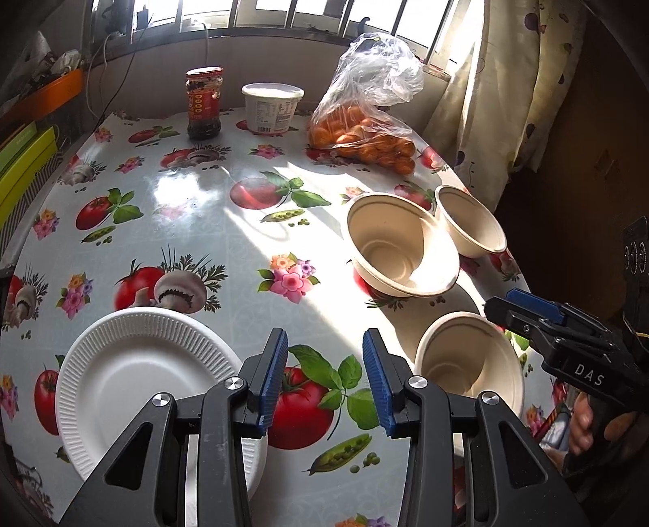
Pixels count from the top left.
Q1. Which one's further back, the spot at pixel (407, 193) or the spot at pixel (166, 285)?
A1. spot at pixel (407, 193)

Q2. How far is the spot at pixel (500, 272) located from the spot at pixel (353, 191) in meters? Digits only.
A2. 0.267

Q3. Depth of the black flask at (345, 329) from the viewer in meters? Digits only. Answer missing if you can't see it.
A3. missing

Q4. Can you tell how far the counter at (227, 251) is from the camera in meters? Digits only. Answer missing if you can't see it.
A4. 0.245

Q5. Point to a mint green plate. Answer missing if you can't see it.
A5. missing

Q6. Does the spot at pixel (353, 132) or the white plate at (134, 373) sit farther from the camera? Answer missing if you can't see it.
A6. spot at pixel (353, 132)

